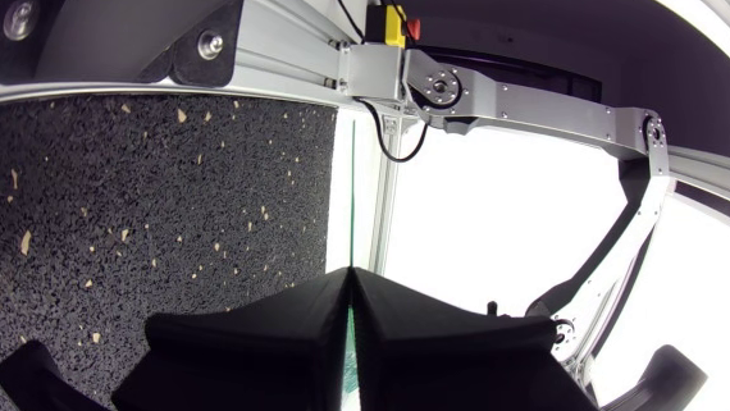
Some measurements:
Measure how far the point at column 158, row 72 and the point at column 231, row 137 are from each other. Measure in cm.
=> 9.4 centimeters
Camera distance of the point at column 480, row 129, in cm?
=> 65.7 centimeters
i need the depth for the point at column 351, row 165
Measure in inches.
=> 18.7 inches
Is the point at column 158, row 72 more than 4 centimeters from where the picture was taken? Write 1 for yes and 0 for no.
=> 1
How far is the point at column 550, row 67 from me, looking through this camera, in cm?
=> 213.6 centimeters
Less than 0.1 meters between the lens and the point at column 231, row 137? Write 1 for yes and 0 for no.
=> 0
